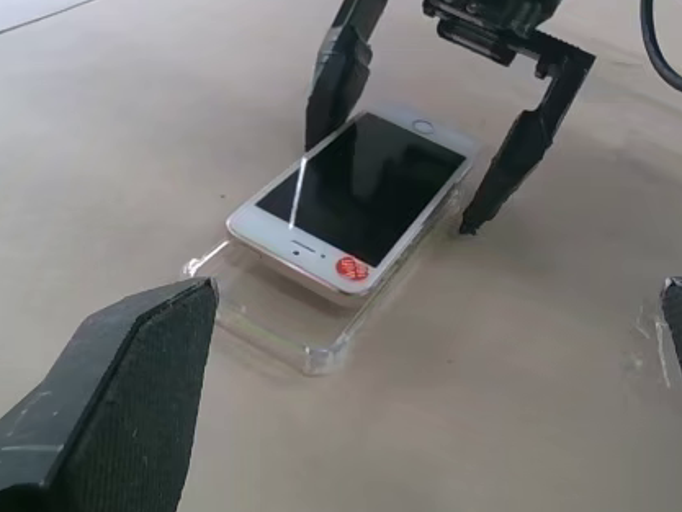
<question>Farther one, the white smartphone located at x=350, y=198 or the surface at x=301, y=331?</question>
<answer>The white smartphone located at x=350, y=198.</answer>
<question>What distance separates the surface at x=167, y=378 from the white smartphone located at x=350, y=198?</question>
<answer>168 millimetres.</answer>
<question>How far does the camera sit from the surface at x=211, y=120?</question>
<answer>293 millimetres.</answer>
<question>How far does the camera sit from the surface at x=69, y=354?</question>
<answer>72 millimetres.</answer>
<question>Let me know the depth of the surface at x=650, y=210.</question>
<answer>299 millimetres.</answer>
